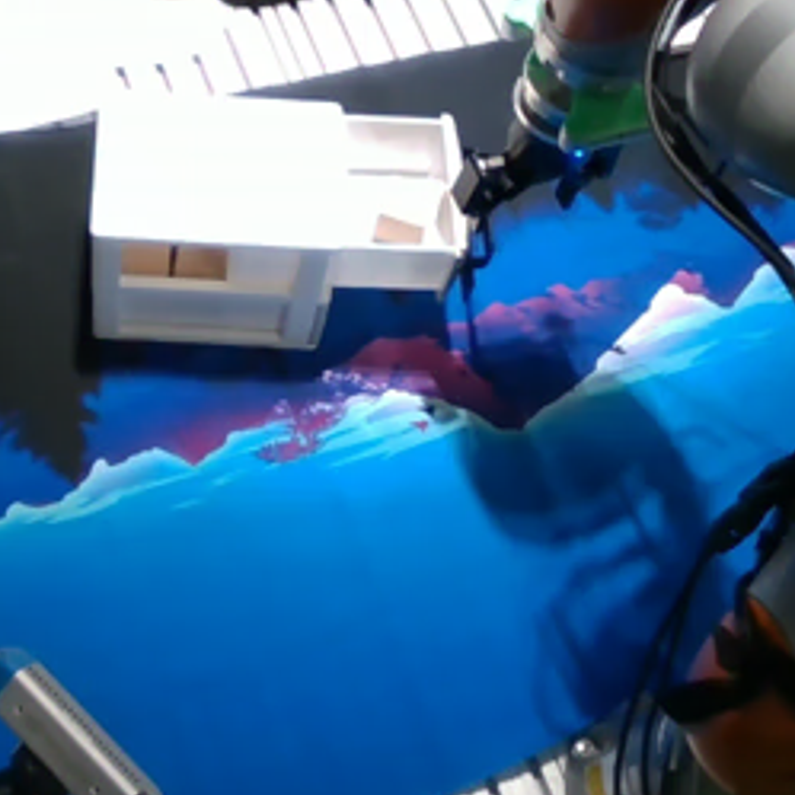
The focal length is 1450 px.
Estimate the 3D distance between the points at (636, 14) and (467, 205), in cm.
29.2
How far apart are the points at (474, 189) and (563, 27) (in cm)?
21.3
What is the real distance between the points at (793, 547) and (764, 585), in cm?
3.6
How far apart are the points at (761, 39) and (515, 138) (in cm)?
38.1
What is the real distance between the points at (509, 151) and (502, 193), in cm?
4.3
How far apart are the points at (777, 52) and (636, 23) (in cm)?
19.4
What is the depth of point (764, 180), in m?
0.882
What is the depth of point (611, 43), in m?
1.050
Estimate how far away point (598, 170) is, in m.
1.306
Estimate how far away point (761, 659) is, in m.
0.939
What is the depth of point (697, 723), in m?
0.981
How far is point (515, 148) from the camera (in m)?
1.228
